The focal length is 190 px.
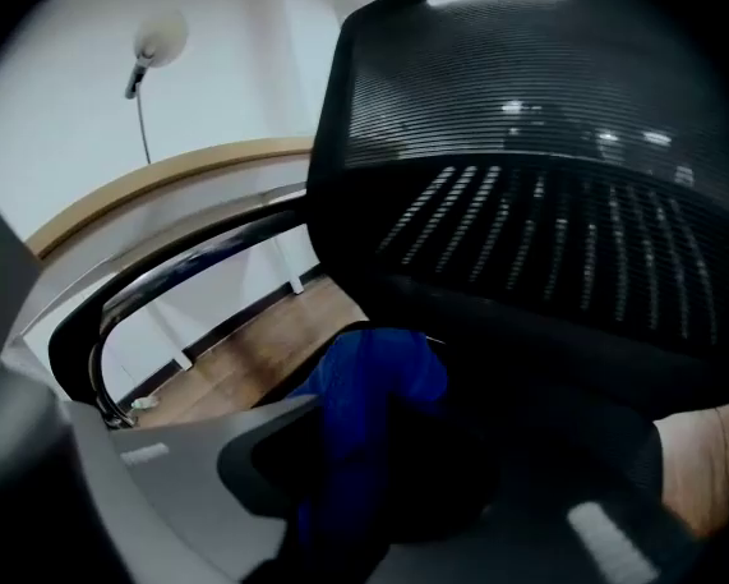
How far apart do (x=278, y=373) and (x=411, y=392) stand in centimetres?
87.0

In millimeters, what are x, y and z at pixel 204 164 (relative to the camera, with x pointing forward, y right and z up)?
(180, -204, 167)

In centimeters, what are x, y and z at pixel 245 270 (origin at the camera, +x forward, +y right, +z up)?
(114.2, -77.4, 14.8)

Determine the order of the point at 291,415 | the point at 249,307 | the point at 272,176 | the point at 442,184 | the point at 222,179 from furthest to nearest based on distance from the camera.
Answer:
1. the point at 249,307
2. the point at 272,176
3. the point at 222,179
4. the point at 442,184
5. the point at 291,415

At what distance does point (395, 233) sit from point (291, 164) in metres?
0.259

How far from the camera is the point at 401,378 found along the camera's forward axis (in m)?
0.105

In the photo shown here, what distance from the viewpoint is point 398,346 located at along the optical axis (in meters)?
0.114

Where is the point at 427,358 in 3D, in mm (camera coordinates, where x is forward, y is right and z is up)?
(116, 40, -42)

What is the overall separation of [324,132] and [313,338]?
0.921 metres

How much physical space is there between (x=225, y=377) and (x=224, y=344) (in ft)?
1.008

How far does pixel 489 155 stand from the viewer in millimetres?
116

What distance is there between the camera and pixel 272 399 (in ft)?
0.736

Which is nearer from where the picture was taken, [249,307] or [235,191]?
[235,191]

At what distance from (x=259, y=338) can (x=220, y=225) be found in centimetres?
107.0

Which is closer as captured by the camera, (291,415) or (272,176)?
(291,415)

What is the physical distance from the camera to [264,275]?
4.119ft

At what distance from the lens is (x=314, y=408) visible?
82 millimetres

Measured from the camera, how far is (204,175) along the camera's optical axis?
0.200 m

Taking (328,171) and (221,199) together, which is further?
(221,199)

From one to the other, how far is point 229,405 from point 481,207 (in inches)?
40.97

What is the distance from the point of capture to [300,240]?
140.2 centimetres

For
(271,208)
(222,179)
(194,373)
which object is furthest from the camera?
(194,373)

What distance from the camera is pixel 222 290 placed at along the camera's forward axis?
1049 mm
